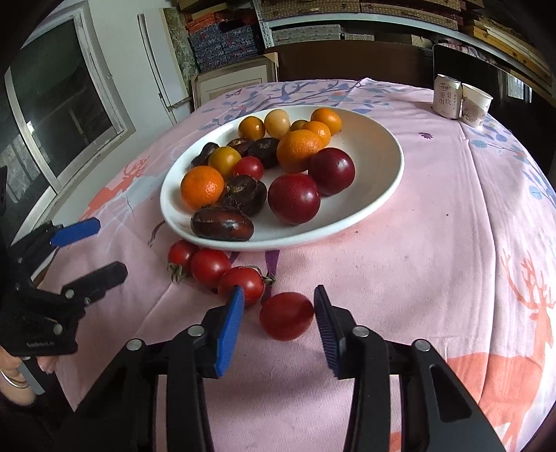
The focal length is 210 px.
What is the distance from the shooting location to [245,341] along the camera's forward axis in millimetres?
126

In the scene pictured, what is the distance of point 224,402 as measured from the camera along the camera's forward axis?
100 mm

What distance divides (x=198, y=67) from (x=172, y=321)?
1.763 metres

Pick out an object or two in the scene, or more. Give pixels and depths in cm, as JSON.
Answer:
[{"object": "loose red tomato", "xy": [287, 315], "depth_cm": 11.2}, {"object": "pink tablecloth", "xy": [434, 278], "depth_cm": 12.4}]

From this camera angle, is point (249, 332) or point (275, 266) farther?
point (275, 266)

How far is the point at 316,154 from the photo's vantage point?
6.76 inches

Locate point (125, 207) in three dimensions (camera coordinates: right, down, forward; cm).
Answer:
(-23.9, -4.6, 26.7)

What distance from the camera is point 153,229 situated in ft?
0.714

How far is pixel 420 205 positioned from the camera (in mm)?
167

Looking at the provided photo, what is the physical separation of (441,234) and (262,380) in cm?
17.5

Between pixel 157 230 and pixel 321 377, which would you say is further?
pixel 157 230

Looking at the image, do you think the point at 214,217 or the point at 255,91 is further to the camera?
the point at 255,91

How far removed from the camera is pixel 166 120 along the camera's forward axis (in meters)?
1.158

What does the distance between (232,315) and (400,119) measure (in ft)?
1.260

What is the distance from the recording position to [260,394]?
10.1 cm

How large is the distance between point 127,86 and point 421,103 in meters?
1.461

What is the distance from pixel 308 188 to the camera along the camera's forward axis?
0.485 ft

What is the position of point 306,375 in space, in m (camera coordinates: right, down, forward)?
(0.015, 0.080, 0.105)
